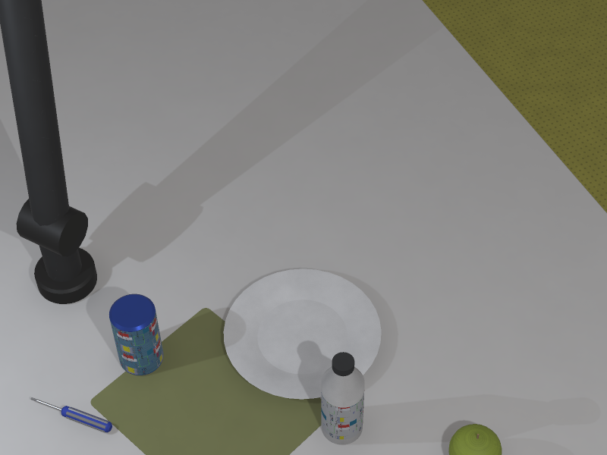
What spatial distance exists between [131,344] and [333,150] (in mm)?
549

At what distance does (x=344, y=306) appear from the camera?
1892 mm

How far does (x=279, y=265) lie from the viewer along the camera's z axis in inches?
77.05

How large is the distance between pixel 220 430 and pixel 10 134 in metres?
0.709

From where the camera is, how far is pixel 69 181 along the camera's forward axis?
2076mm

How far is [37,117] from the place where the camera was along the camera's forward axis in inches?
65.09

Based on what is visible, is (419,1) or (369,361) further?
(419,1)

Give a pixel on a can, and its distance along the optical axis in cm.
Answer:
(136, 334), 174.2 cm

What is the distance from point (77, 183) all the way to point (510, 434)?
832 millimetres

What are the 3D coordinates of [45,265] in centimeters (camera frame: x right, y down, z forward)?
(-39.3, 5.9, 188.3)

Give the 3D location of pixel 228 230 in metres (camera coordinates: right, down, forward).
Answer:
(-0.121, 0.006, 2.003)

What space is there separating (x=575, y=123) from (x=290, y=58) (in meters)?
1.209

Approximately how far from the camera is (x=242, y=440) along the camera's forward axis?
69.14 inches

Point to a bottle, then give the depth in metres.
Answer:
[342, 400], 1.658 metres

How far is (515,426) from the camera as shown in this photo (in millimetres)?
1765

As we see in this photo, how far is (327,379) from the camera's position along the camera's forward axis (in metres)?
1.662

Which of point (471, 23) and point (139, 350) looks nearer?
point (139, 350)

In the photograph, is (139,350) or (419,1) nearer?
(139,350)

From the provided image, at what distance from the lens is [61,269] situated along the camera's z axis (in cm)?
187.5
